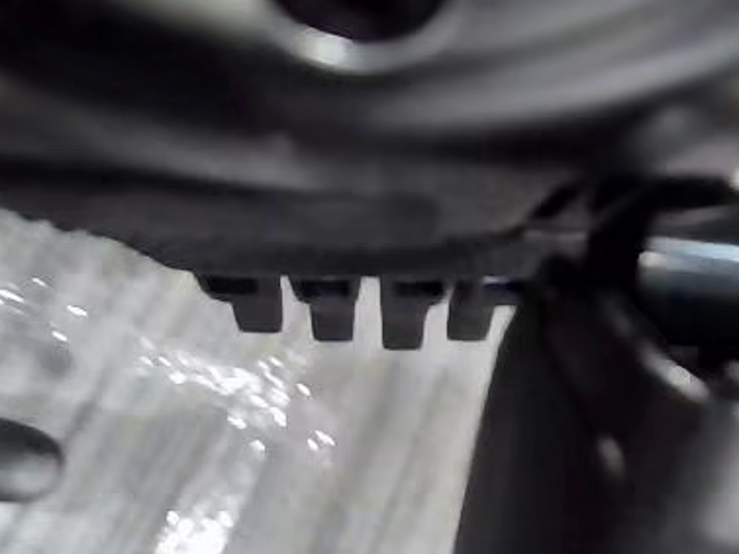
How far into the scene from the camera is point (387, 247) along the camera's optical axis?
0.065m

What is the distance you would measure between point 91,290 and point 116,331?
46mm

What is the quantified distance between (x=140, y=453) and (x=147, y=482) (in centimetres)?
3.0

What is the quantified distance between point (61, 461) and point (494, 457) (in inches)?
17.68

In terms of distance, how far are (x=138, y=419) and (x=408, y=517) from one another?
1.061ft

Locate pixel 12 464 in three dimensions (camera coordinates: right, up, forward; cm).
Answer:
(-26.4, -13.9, 42.3)

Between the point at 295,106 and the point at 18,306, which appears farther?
the point at 18,306

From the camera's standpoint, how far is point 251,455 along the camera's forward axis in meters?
0.603

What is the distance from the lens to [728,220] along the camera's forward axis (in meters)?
0.053

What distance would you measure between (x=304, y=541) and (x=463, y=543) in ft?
1.967

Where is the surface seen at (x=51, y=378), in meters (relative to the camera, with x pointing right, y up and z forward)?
(-0.296, -0.096, 0.545)

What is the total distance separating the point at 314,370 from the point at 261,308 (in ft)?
1.818

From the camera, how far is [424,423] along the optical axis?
69.4 cm

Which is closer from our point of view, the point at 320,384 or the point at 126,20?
the point at 126,20

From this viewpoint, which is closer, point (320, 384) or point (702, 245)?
point (702, 245)

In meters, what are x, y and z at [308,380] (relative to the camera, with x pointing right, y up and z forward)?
(-0.068, -0.117, 0.648)

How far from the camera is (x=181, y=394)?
588 millimetres

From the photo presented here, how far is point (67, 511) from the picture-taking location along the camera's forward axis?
522 mm

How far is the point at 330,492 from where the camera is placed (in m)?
0.629

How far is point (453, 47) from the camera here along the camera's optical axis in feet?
0.144

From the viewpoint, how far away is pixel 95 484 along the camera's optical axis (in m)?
0.536
